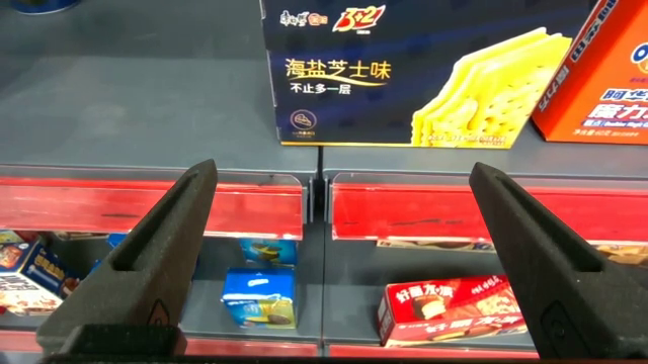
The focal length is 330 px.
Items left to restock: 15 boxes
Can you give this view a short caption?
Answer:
A gripper reaches toward store-style shelves stocked with colorful snack boxes.
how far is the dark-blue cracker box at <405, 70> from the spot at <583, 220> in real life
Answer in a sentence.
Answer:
That's roughly 15.3 cm.
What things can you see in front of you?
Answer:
I see boxes of packaged snacks on dark shelves with red front strips, along with my two dark gripper fingers.
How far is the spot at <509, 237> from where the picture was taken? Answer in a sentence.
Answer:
That's 9.9 cm.
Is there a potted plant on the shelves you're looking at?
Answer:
No, there isn't.
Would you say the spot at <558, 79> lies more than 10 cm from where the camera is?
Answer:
Yep.
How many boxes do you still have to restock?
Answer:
15 boxes
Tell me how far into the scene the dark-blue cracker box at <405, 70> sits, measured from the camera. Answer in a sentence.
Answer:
I'd estimate 18.2 cm.
